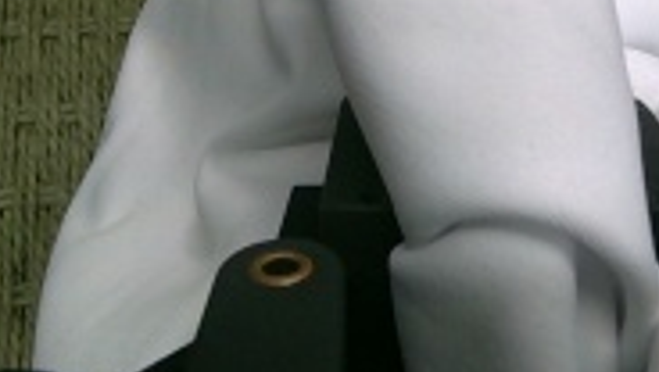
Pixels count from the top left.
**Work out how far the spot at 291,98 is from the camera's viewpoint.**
around 0.111 m

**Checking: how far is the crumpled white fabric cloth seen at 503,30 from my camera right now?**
around 0.073 m

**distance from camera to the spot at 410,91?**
around 0.074 m

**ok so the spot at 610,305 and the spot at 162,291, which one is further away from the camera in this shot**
the spot at 162,291

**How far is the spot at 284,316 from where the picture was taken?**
around 0.068 m

